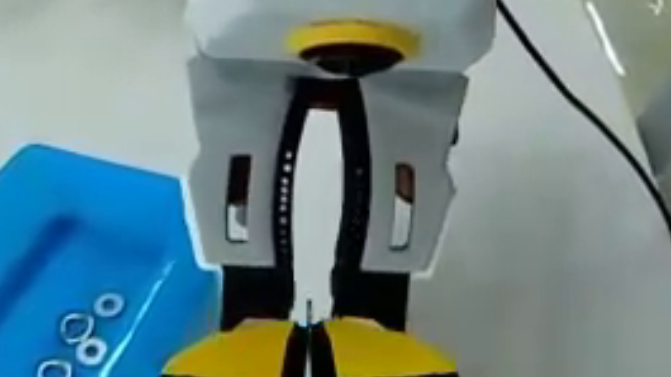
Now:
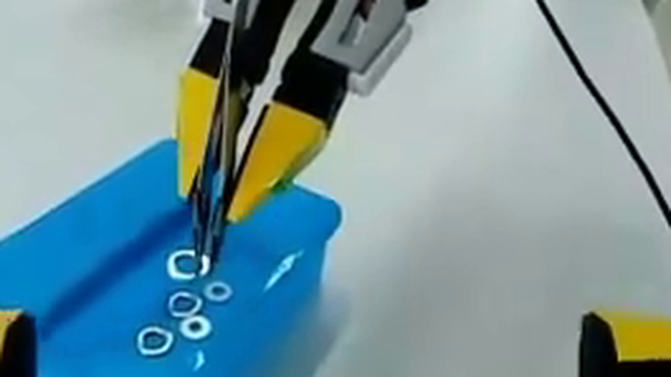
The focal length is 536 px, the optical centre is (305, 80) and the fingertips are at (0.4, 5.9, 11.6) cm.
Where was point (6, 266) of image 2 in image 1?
out of view
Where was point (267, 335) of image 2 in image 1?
[161, 346]
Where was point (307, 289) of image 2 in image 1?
[199, 284]
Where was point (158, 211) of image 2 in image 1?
[37, 226]
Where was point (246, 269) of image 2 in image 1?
[135, 273]
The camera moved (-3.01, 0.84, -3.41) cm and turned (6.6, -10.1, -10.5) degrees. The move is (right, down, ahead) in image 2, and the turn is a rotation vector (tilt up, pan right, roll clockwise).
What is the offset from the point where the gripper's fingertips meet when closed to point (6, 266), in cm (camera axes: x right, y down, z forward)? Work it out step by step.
Match in image 1: out of view, so can't triangulate
Estimated depth ~ 22.1 cm
Right of the camera ~ -14.6 cm
Down from the camera ~ 9.1 cm
From the fingertips = (right, down, depth) - fingertips = (-14.6, 9.1, 22.1) - (0.4, 5.9, 11.6) = (-15.0, 3.2, 10.5) cm
Would closing now pinch that exact spot? no
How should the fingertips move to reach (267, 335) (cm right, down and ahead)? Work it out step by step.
Match in image 1: (161, 346)
Lens distortion: too large to triangulate
Estimated depth ~ 23.8 cm
Right of the camera ~ -1.8 cm
Down from the camera ~ 12.3 cm
From the fingertips = (right, down, depth) - fingertips = (-1.8, 12.3, 23.8) - (0.4, 5.9, 11.6) = (-2.2, 6.4, 12.2) cm
Would closing now pinch that exact spot? no
